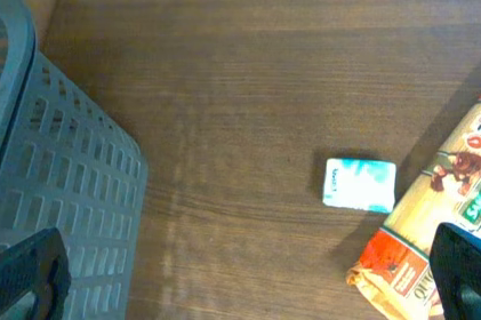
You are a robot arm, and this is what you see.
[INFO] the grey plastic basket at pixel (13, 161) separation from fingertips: 22.3 centimetres
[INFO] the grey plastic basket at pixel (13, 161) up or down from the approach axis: down
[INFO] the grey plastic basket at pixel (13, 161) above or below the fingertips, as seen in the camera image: above
